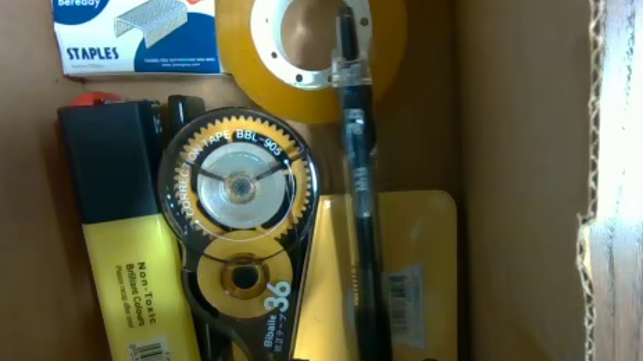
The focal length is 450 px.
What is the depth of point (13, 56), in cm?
12.8
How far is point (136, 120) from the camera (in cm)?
13.0
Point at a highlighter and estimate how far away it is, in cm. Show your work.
Position in the image: (110, 132)
Edges: (96, 289), (178, 270)
Size in the image = sqrt((178 - 96)**2 + (289 - 270)**2) = 84 px
True size ~ 2.5 cm
Depth = focal length * true size / size in the image = 450 * 2.5 / 84 = 13.4 cm
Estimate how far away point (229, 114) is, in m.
0.130
